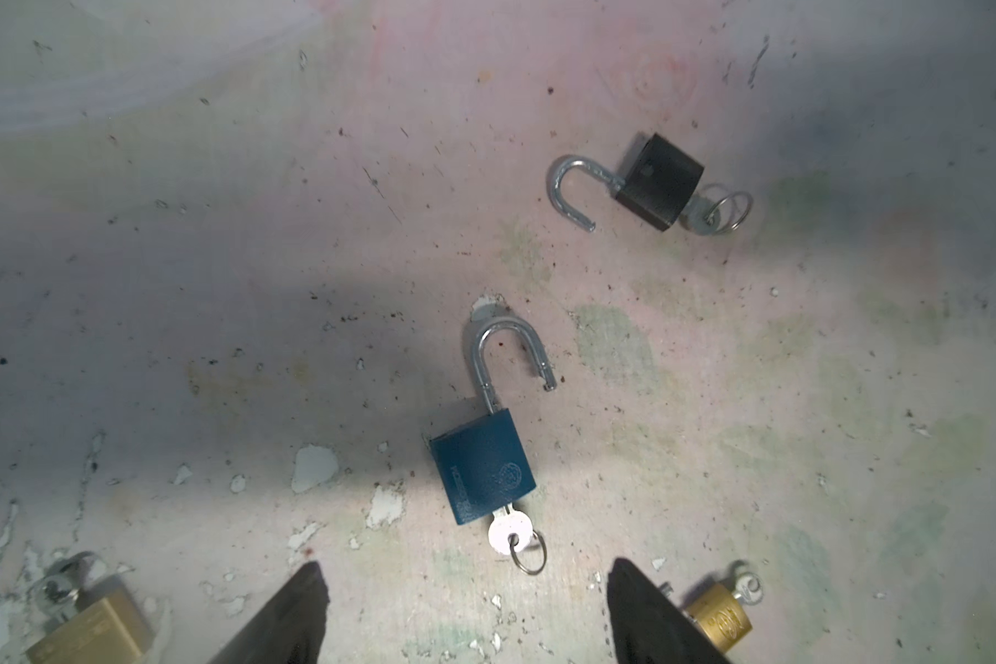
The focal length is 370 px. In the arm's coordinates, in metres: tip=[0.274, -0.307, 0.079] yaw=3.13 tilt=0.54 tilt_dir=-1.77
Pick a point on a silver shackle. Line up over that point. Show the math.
Silver shackle: at (497, 323)
Where the gripper would land: (440, 494)
Gap right in the image ≈ 0.025 m
Gap up in the image ≈ 0.072 m
Image right, in the arm's axes = (cos(yaw), sin(yaw)) = (cos(3.13), sin(3.13)) = (-1.000, 0.012)
Image up, in the arm's axes = (-sin(yaw), cos(yaw)) = (-0.012, -1.000)
Move = gap right · image right + gap up · image up = 0.025 · (-1.000, 0.012) + 0.072 · (-0.012, -1.000) = (-0.026, -0.072) m
Target = tip + move = (0.274, -0.307) + (-0.026, -0.072) = (0.248, -0.379) m
Length of the move = √((-0.026)² + (-0.072)²) = 0.077 m
Lined up before moving (within 0.02 m)? 0.077 ≥ 0.02, so no
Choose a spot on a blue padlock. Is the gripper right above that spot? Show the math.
Blue padlock: at (478, 455)
Where the gripper would land: (440, 494)
Gap right in the image ≈ 0.015 m
Gap up in the image ≈ 0.018 m
Image right, in the arm's axes = (cos(yaw), sin(yaw)) = (cos(3.13), sin(3.13)) = (-1.000, 0.012)
Image up, in the arm's axes = (-sin(yaw), cos(yaw)) = (-0.012, -1.000)
Move = gap right · image right + gap up · image up = 0.015 · (-1.000, 0.012) + 0.018 · (-0.012, -1.000) = (-0.015, -0.018) m
Target = tip + move = (0.274, -0.307) + (-0.015, -0.018) = (0.259, -0.325) m
Length of the move = √((-0.015)² + (-0.018)²) = 0.023 m
Lined up (within 0.02 m)? 0.023 ≥ 0.02, so no
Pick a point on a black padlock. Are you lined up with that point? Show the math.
Black padlock: at (655, 192)
Where the gripper would land: (440, 494)
Gap right in the image ≈ 0.098 m
Gap up in the image ≈ 0.129 m
Image right, in the arm's axes = (cos(yaw), sin(yaw)) = (cos(3.13), sin(3.13)) = (-1.000, 0.012)
Image up, in the arm's axes = (-sin(yaw), cos(yaw)) = (-0.012, -1.000)
Move = gap right · image right + gap up · image up = 0.098 · (-1.000, 0.012) + 0.129 · (-0.012, -1.000) = (-0.100, -0.128) m
Target = tip + move = (0.274, -0.307) + (-0.100, -0.128) = (0.174, -0.435) m
Length of the move = √((-0.100)² + (-0.128)²) = 0.162 m
Lined up (within 0.02 m)? 0.162 ≥ 0.02, so no
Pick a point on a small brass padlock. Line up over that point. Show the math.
Small brass padlock: at (102, 634)
Where the gripper would land: (440, 494)
Gap right in the image ≈ -0.133 m
Gap up in the image ≈ -0.046 m
Image right, in the arm's axes = (cos(yaw), sin(yaw)) = (cos(3.13), sin(3.13)) = (-1.000, 0.012)
Image up, in the arm's axes = (-sin(yaw), cos(yaw)) = (-0.012, -1.000)
Move = gap right · image right + gap up · image up = -0.133 · (-1.000, 0.012) + (-0.046) · (-0.012, -1.000) = (0.134, 0.044) m
Target = tip + move = (0.274, -0.307) + (0.134, 0.044) = (0.408, -0.263) m
Length of the move = √(0.134² + 0.044²) = 0.141 m
Lined up before moving (within 0.02 m)? 0.141 ≥ 0.02, so no
